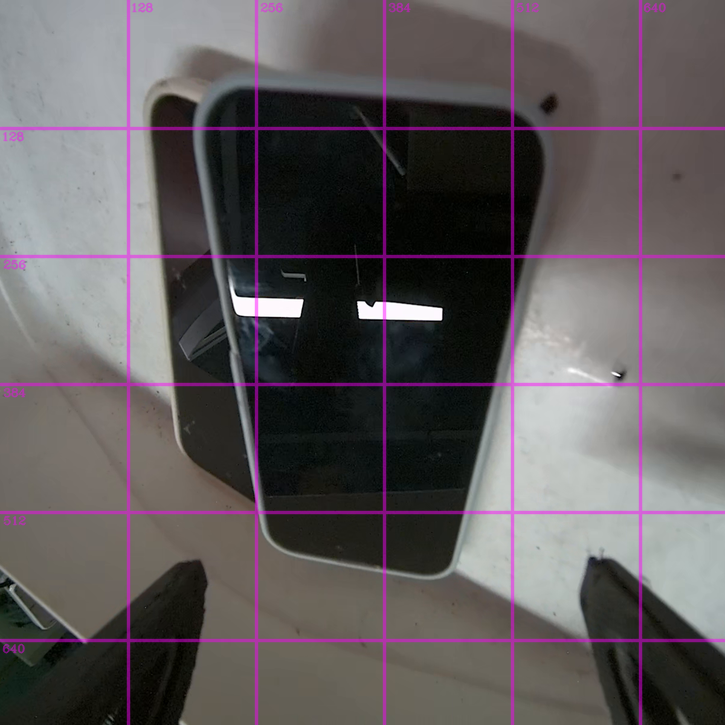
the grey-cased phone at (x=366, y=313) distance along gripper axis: 1.3 inches
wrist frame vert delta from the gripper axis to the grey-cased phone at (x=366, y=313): up: 2.0 inches
